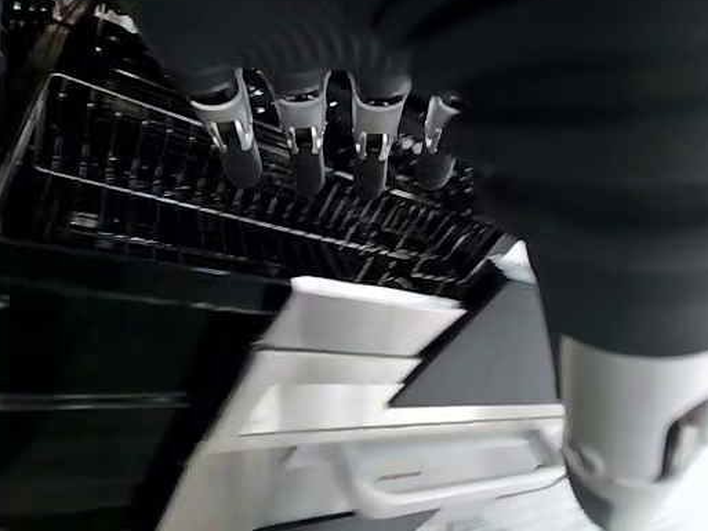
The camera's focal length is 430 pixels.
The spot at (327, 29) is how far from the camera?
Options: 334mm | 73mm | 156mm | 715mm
73mm
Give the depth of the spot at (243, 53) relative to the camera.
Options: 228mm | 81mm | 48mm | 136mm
81mm
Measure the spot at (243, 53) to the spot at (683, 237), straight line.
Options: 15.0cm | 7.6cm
7.6cm
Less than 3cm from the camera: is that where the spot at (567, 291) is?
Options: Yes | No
No
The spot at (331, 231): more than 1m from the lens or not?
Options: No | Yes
No
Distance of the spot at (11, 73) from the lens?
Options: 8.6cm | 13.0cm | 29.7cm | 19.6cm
29.7cm
